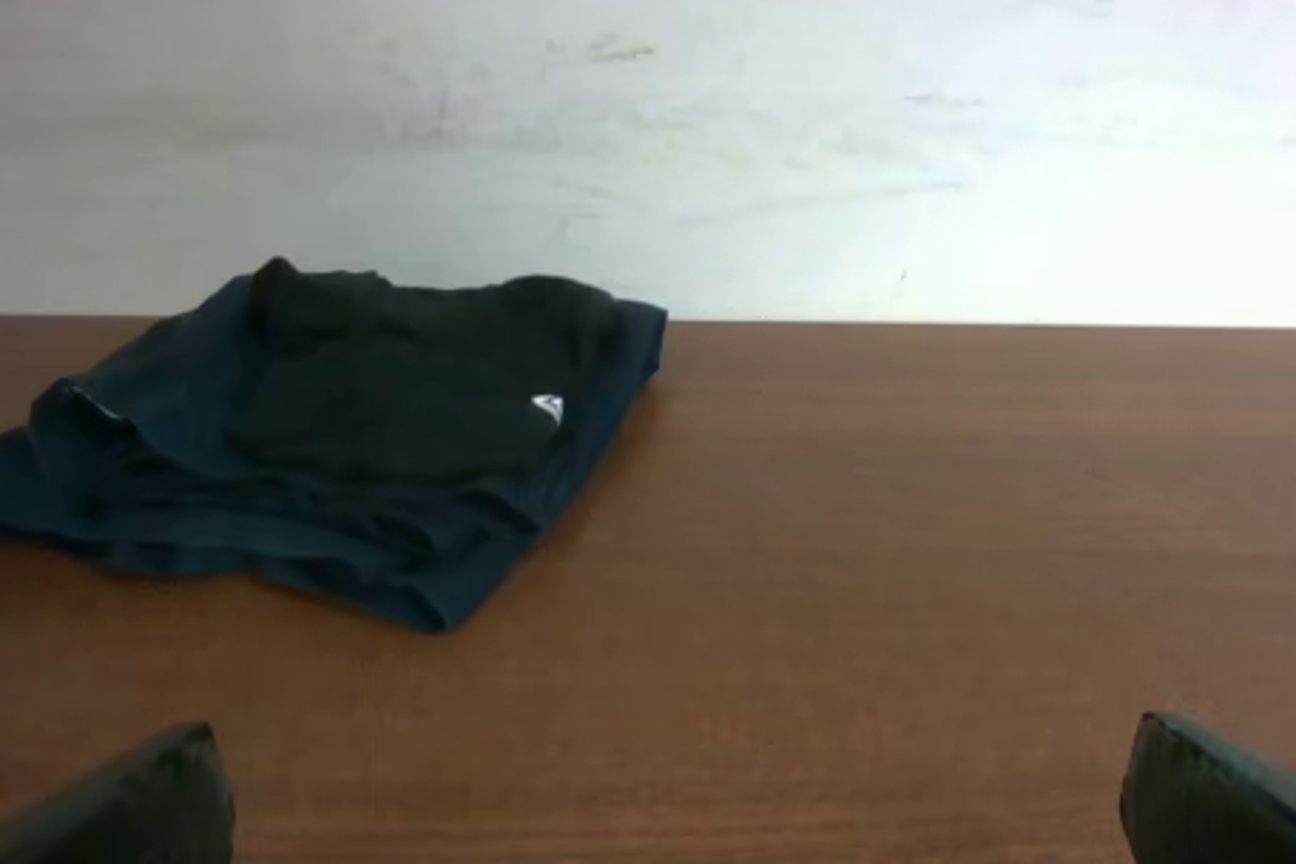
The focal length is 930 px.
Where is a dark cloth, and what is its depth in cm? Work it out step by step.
Position in the image: (407, 376)
Edge pixels: (264, 367), (576, 389)
Apparent span = √((576 − 264)² + (389 − 367)²) = 313 px
True span ≈ 14.9 cm
Depth = focal length × true span ÷ apparent span = 930 × 14.9 ÷ 313 = 44.3 cm
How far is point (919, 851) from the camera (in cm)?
27.8
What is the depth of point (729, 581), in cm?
38.9
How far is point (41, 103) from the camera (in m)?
0.571
